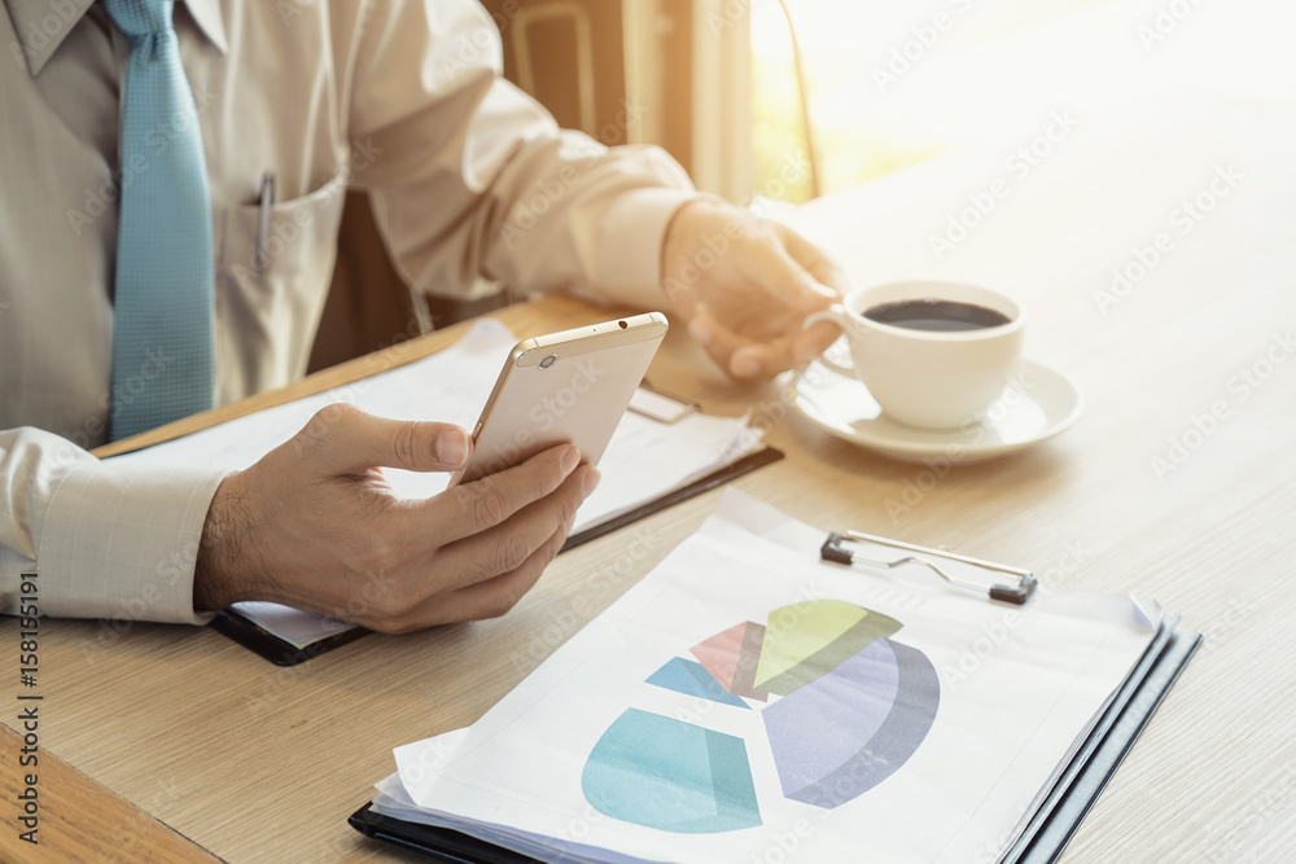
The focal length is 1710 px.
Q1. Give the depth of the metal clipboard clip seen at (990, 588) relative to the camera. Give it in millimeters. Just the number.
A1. 768

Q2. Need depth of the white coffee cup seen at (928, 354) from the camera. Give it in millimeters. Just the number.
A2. 875

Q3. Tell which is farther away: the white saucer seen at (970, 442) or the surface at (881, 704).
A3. white saucer seen at (970, 442)

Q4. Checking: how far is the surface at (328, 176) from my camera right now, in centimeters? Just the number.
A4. 119.0

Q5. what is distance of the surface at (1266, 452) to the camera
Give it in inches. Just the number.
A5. 35.1

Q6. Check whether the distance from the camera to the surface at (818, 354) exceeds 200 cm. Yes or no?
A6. No.

